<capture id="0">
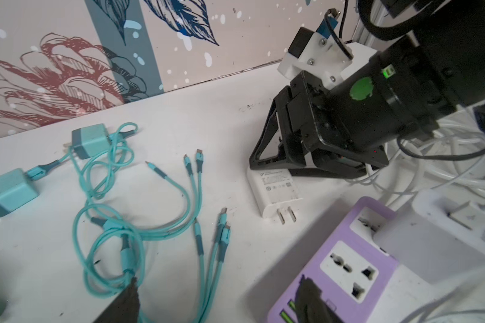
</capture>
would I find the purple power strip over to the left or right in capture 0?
Right

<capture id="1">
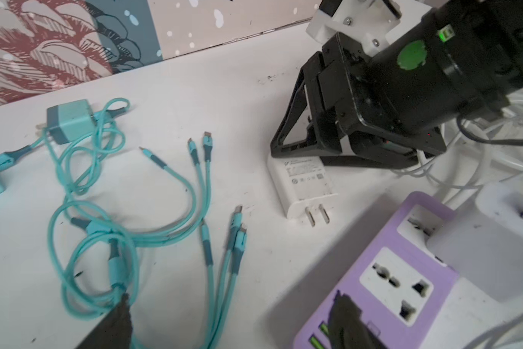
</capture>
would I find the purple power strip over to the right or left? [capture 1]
Right

